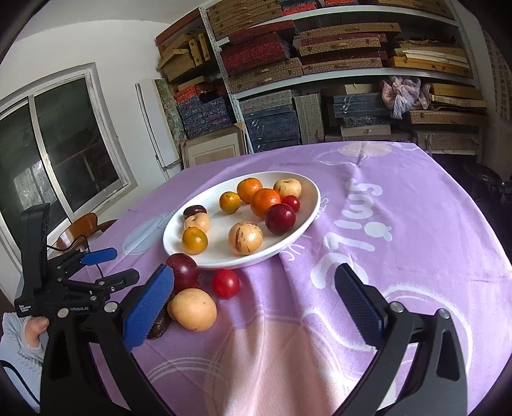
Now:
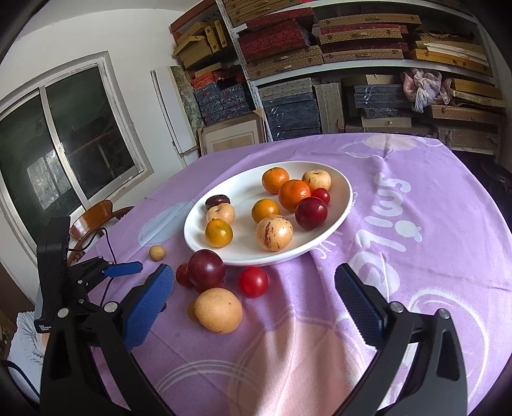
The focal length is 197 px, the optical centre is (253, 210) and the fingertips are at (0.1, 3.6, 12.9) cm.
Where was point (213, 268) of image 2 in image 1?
[188, 270]
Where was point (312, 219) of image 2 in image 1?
[280, 224]
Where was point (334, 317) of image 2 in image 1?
[300, 313]
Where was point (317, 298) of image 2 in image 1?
[286, 297]
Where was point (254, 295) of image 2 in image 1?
[226, 295]
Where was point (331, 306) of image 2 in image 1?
[298, 303]
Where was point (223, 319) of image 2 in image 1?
[198, 317]
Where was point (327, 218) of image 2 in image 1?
[295, 222]
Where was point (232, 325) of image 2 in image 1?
[207, 323]
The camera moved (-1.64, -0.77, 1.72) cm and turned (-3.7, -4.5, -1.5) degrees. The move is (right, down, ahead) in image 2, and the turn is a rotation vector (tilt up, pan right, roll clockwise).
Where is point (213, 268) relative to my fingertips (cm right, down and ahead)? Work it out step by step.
Match in image 1: (188, 270)
Lens distortion: too large to triangulate
Depth by eye ≈ 17.2 cm
Right of the camera ≈ -3.6 cm
Down from the camera ≈ 5.2 cm
From the fingertips = (right, down, depth) - fingertips = (-3.6, 5.2, 17.2) - (0.1, 3.6, 12.9) = (-3.7, 1.6, 4.3) cm
Would closing now pinch that exact spot? no
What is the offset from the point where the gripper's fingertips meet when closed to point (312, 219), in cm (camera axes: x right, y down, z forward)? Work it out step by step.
Match in image 1: (280, 224)
Lens distortion: too large to triangulate
Depth by eye ≈ 22.5 cm
Right of the camera ≈ 7.0 cm
Down from the camera ≈ 1.0 cm
From the fingertips = (right, down, depth) - fingertips = (7.0, 1.0, 22.5) - (0.1, 3.6, 12.9) = (6.9, -2.6, 9.6) cm
Would closing now pinch that exact spot? no
